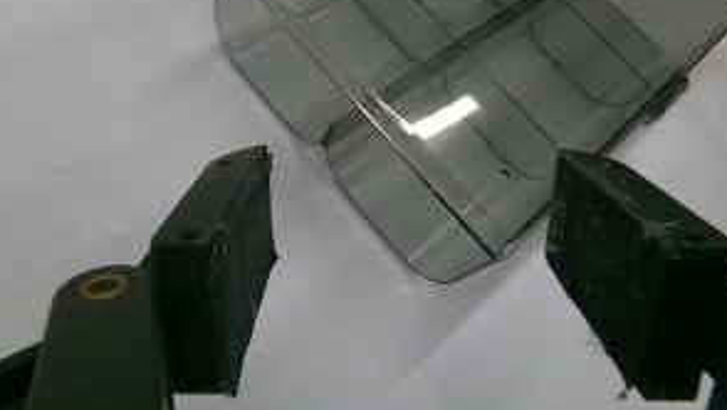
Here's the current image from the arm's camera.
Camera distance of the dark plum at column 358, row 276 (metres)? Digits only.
Not visible
Camera-to-surface at column 542, row 290 range (metres)? Digits only.
0.193
depth of the surface at column 389, row 309
[metres] Digits only.
0.174
How far off is the box at column 478, row 58 from whoever took this picture (metres)? Digits only.
0.221
